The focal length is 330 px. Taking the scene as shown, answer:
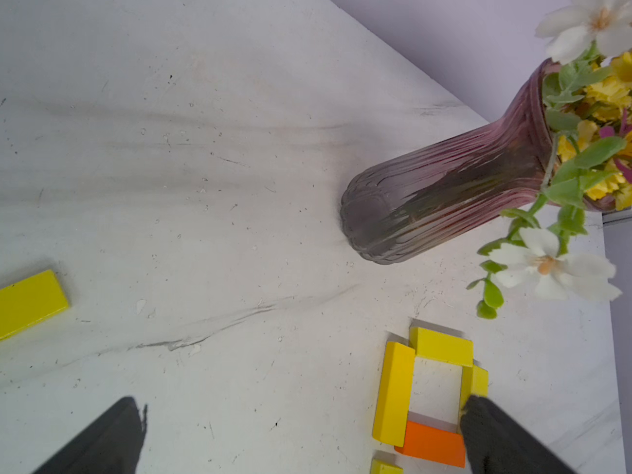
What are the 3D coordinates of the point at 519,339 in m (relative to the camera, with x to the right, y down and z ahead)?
(0.299, 0.141, 0.494)

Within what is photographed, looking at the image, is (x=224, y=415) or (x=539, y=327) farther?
(x=539, y=327)

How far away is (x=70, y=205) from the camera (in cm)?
25.4

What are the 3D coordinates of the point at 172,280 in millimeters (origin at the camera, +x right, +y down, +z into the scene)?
(-124, 35, 280)

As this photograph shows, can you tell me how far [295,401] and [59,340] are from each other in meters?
0.196

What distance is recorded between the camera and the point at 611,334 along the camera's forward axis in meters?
0.630

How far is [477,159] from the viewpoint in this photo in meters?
0.254

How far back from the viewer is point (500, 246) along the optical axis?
168 millimetres

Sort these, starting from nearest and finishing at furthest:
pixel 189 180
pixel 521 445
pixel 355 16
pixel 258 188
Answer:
1. pixel 521 445
2. pixel 189 180
3. pixel 258 188
4. pixel 355 16

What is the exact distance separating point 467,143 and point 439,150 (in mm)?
29

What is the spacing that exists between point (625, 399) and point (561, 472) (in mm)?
809

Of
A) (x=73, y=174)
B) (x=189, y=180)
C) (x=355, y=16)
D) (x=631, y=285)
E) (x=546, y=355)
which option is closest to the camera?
(x=73, y=174)

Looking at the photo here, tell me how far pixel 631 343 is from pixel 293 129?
2.504ft

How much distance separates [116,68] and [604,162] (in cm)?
36.7

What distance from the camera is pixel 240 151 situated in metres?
0.336

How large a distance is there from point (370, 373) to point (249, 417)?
13.5cm

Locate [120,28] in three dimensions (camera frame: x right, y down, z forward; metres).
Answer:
(-0.185, -0.185, 0.302)

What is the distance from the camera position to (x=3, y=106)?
24.6 centimetres

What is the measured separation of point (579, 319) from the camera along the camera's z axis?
1.935ft

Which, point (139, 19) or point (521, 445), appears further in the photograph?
point (139, 19)

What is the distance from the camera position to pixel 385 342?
374mm

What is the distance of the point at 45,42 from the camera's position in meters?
0.269

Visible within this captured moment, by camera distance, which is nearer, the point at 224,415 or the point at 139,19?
the point at 224,415
